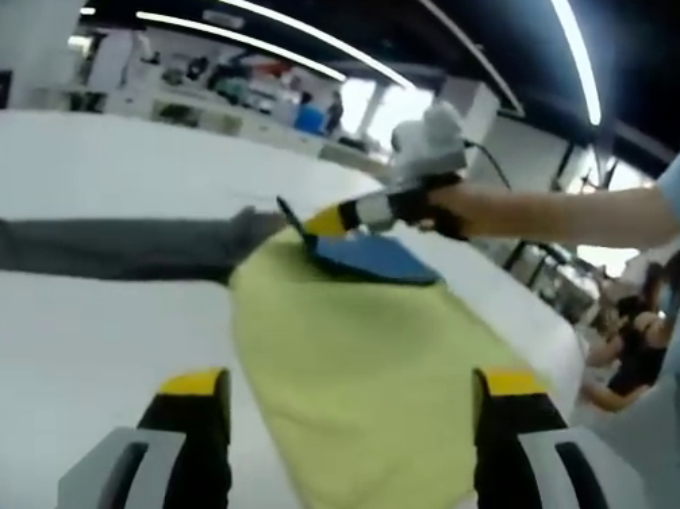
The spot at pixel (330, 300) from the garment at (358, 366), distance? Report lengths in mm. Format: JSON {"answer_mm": 90}
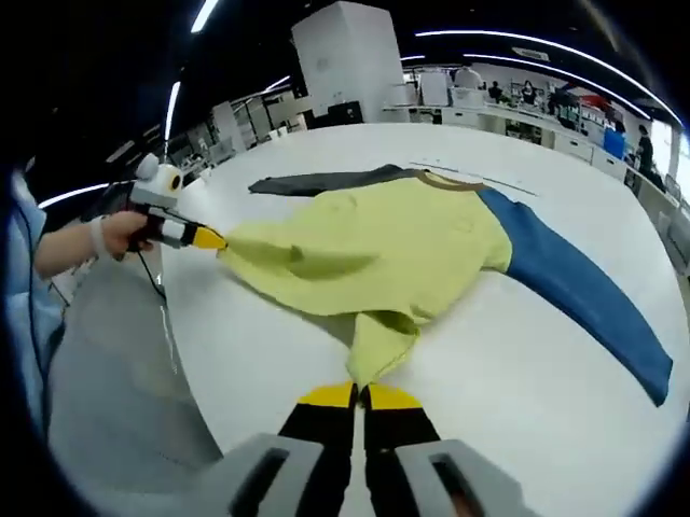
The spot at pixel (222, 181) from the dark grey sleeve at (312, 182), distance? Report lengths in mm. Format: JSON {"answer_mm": 624}
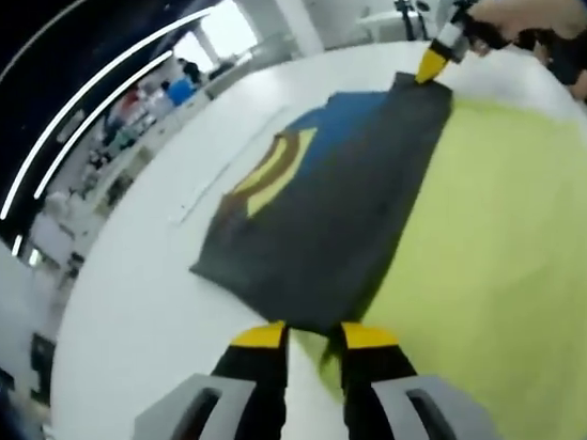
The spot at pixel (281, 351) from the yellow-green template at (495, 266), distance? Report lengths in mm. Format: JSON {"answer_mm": 135}
